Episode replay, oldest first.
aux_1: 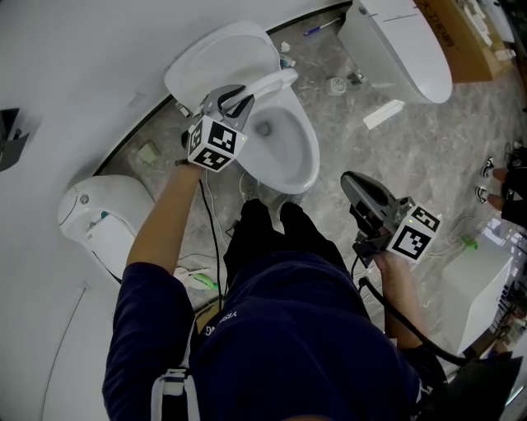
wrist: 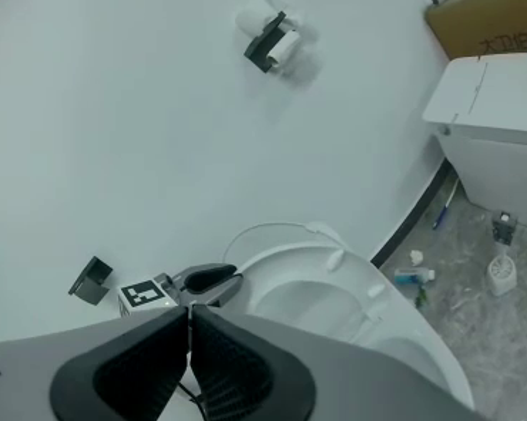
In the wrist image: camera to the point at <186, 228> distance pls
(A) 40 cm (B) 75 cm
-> B
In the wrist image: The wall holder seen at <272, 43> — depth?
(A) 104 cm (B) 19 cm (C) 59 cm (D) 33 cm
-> C
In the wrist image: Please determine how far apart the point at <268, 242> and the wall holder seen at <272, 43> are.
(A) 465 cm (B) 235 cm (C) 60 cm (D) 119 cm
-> C
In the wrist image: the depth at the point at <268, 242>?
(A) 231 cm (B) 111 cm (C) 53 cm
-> C
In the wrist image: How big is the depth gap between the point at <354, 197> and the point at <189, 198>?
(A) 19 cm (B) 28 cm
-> A
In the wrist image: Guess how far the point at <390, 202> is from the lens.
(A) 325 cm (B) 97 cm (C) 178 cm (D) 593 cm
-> B
